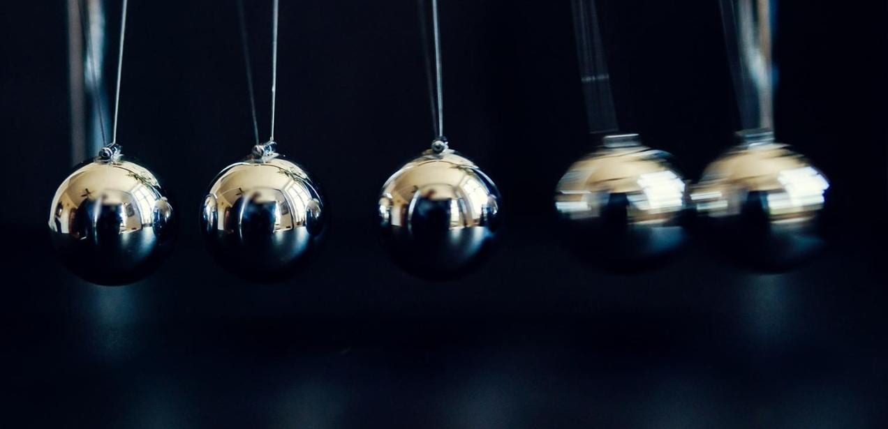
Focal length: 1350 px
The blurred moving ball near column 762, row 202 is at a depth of 20.0 cm.
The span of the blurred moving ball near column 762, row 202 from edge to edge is 2.0 cm.
